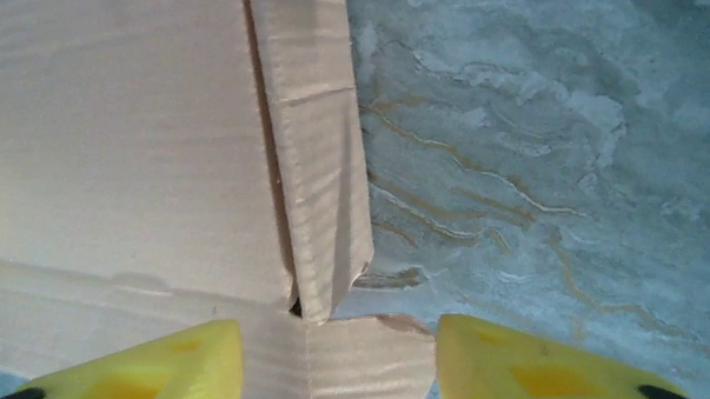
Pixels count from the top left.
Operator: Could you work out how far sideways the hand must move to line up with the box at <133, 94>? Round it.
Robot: Left: 5 cm
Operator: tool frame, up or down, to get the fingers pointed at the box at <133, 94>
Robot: Up
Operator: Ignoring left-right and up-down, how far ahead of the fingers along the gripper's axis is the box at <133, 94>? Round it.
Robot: 4 cm
